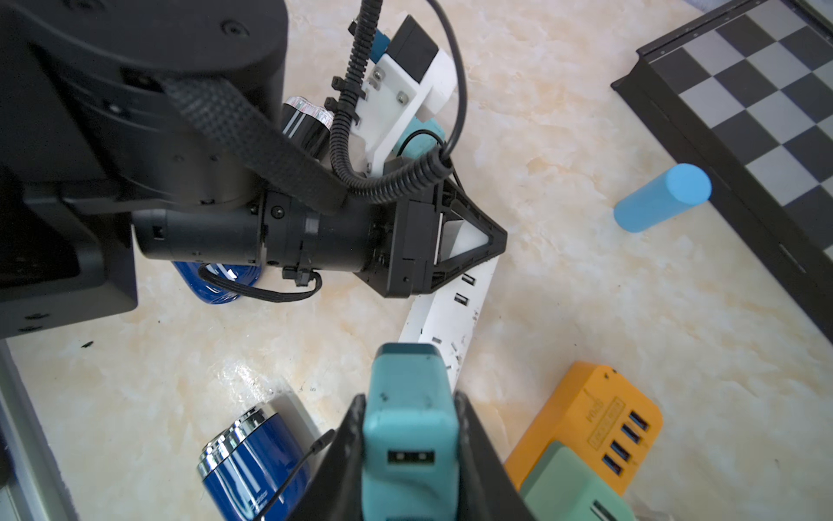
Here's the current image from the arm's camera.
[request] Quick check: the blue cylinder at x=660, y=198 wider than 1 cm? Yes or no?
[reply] yes
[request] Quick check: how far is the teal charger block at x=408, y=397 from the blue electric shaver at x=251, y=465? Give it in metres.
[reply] 0.17 m or so.
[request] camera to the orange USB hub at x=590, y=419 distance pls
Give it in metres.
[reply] About 0.19 m.
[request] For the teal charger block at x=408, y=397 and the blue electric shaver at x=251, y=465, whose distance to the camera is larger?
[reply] The blue electric shaver, it's more distant.
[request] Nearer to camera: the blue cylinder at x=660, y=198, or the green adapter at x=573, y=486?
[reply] It looks like the green adapter is nearer.
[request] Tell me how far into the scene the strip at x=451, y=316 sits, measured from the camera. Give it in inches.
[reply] Maybe 8 in.
